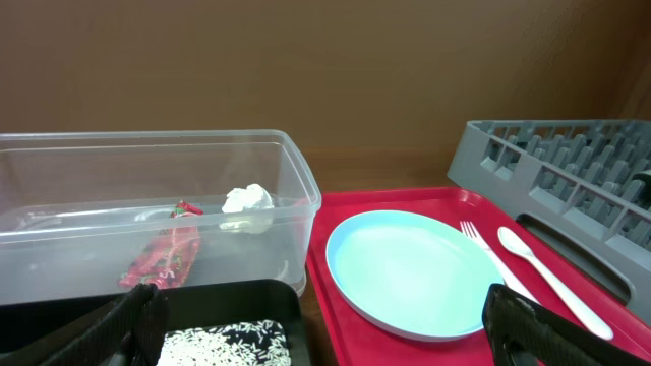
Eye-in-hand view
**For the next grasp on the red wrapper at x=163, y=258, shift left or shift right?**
left

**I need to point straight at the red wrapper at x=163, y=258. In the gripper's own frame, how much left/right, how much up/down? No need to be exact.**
left by 0.12 m, then down by 0.09 m

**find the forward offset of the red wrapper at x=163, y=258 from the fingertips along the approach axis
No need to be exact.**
0.13 m

